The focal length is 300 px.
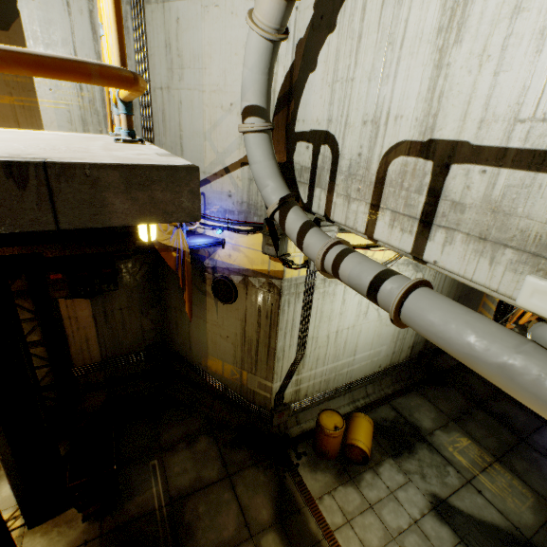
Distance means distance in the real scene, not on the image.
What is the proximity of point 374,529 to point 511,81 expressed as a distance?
9256 millimetres

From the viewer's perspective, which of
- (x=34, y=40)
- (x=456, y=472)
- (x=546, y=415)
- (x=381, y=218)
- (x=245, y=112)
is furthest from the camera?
(x=456, y=472)

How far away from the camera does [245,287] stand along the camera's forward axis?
794cm

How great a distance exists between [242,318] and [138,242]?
326cm

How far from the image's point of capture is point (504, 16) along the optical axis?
2.63 m

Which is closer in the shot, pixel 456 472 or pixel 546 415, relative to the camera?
pixel 546 415

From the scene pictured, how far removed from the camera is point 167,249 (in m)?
7.08

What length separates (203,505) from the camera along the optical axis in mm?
7694

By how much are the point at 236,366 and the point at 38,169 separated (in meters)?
8.76

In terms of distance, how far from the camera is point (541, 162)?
8.43 ft

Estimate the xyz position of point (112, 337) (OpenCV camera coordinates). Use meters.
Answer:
(-5.02, 1.99, 9.57)

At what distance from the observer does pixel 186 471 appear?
839cm

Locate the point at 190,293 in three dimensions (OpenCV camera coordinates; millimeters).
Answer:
(-2123, 493, 7757)

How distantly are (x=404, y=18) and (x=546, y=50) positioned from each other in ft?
5.67

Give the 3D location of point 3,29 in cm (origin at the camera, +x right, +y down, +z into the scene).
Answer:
(-533, -481, 589)

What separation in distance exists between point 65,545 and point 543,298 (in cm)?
986

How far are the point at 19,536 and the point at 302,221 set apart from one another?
9211 mm

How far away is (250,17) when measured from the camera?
411 cm

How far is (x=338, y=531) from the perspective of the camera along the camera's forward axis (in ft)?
24.3

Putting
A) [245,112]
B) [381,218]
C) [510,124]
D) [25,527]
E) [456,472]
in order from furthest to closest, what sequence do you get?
[456,472]
[25,527]
[245,112]
[381,218]
[510,124]

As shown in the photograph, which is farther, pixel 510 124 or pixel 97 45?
pixel 97 45

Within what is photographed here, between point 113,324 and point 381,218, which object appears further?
point 113,324

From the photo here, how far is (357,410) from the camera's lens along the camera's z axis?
34.7 feet
